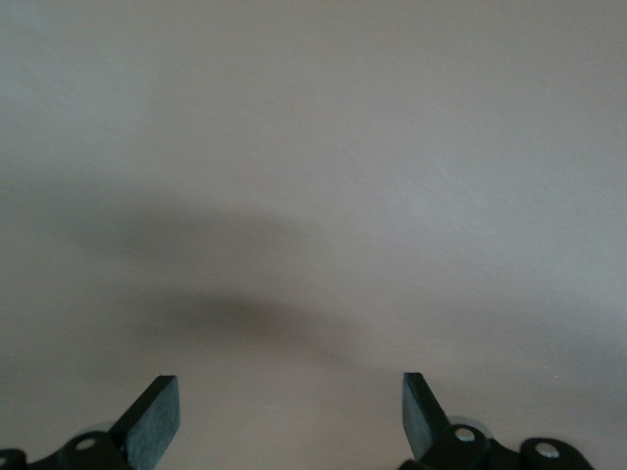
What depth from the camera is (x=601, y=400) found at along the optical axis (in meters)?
0.29

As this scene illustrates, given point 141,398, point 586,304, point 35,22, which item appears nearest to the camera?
point 141,398

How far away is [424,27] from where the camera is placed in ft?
0.84

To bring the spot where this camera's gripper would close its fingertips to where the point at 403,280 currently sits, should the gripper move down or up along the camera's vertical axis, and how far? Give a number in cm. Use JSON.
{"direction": "up", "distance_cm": 3.2}

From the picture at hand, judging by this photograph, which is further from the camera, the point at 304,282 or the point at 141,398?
the point at 304,282

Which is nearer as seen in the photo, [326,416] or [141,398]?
[141,398]

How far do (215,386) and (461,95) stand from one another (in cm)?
27.2

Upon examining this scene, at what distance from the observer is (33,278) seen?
26.3 cm

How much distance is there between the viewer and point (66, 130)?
0.830 ft

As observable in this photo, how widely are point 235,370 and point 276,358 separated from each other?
3.1 centimetres

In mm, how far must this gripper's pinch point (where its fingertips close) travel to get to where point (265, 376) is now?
123

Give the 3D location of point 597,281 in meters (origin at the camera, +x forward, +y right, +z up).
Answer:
(0.281, 0.209, -0.032)

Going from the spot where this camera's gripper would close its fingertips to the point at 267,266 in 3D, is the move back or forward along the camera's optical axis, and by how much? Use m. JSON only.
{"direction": "forward", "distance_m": 0.105}

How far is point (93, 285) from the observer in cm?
26.5

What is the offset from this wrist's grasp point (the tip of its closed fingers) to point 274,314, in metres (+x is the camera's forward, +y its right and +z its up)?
(0.109, -0.020, 0.008)

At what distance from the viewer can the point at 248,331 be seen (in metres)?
0.27

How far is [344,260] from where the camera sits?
27.1cm

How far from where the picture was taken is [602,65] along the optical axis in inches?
10.39

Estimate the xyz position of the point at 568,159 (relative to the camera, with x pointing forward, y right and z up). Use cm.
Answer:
(27.0, 18.1, 5.8)

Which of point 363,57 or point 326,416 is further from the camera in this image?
point 326,416

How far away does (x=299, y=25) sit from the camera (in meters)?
0.25

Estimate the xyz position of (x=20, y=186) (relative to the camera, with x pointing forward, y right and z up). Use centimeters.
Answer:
(25.6, -20.1, 3.6)

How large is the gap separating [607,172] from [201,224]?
294 millimetres

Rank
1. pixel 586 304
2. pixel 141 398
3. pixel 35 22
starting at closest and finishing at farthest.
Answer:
pixel 141 398 → pixel 35 22 → pixel 586 304

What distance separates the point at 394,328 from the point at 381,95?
0.544 feet

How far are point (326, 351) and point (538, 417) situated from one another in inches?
6.82

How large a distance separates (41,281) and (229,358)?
14.2cm
